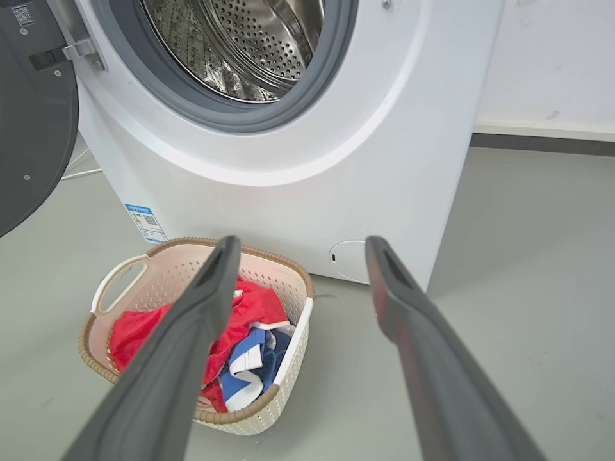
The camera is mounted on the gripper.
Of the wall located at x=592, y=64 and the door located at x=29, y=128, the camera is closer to the door.
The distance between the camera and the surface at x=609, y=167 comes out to 820 mm.
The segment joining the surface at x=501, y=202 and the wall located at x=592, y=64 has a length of 390 mm.
